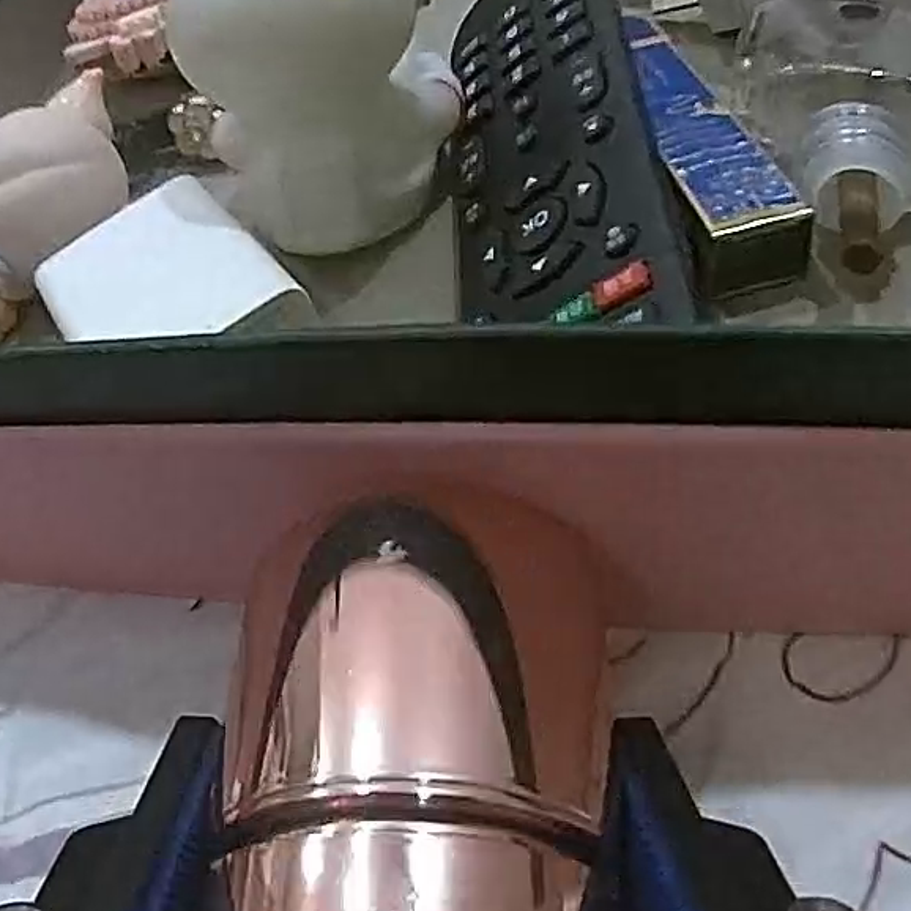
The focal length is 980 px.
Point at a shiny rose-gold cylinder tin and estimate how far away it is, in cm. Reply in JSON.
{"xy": [413, 727], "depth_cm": 9.9}
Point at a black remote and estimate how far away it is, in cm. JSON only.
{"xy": [563, 215], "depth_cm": 15.1}
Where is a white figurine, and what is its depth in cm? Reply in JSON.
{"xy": [290, 14], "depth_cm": 15.3}
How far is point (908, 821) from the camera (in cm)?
11.3
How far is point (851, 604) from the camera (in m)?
0.122
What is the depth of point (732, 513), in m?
0.111
